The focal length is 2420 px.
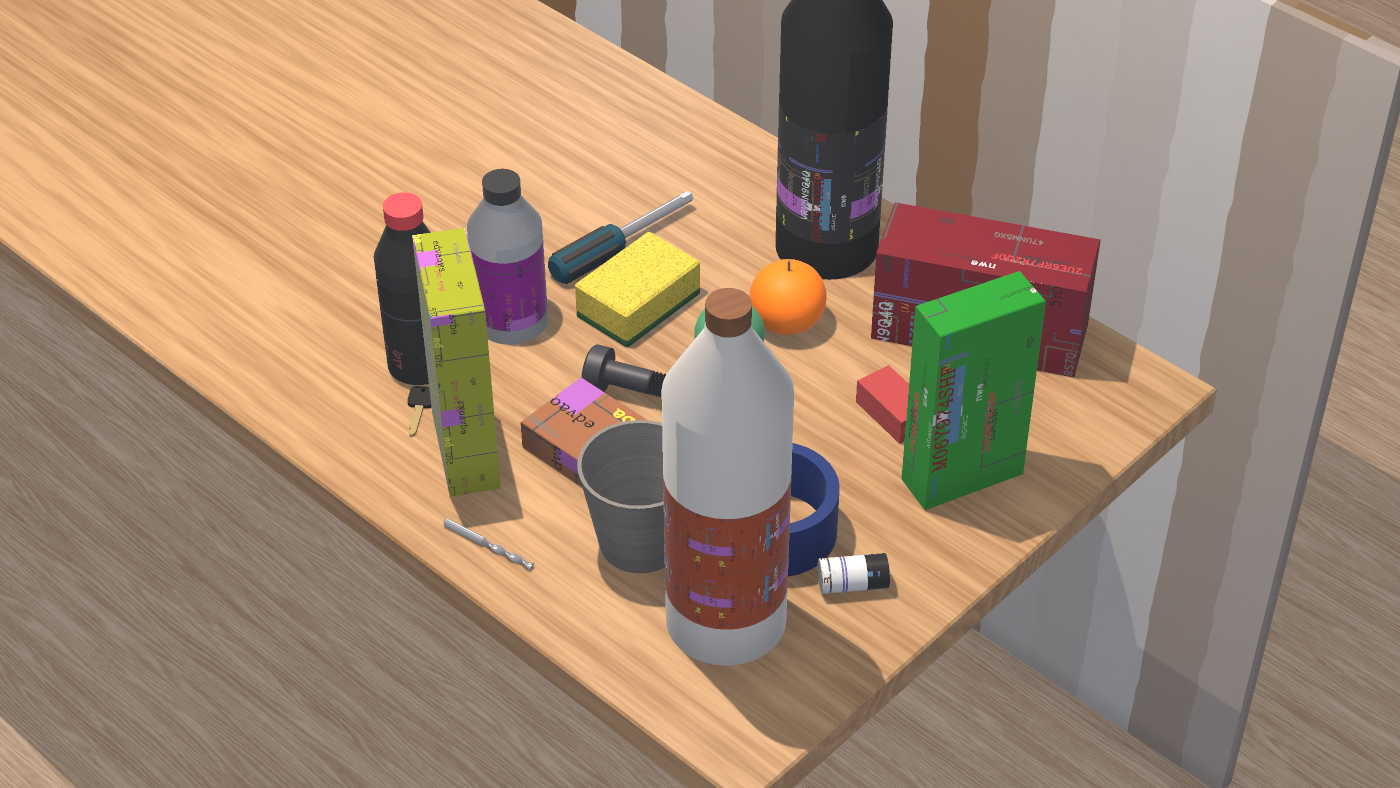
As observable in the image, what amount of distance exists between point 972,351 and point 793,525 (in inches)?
7.16

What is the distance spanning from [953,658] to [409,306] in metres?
0.98

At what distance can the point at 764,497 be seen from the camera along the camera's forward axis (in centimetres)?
162.4

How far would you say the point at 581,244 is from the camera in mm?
2025

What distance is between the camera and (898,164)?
2.35 m

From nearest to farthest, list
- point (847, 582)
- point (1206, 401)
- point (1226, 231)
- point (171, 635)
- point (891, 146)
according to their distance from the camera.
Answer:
point (847, 582) → point (1206, 401) → point (1226, 231) → point (891, 146) → point (171, 635)

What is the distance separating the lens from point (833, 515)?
1.79 m

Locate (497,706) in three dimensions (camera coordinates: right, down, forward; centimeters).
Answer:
(-21.8, 33.6, 260.3)

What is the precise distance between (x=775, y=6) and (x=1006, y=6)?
30.0cm

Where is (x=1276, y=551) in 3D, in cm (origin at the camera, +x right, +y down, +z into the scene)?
(53.8, 14.7, 225.7)

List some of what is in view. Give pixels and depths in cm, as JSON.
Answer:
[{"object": "key", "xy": [418, 402], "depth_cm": 192.3}]

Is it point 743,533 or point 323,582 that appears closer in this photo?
point 743,533

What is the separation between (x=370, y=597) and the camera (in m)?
2.71

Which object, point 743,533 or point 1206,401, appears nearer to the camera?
point 743,533

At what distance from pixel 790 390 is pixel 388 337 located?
1.462ft

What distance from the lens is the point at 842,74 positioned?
188.3 cm

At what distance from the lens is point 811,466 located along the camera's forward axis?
1818 mm

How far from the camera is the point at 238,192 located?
2.12 m
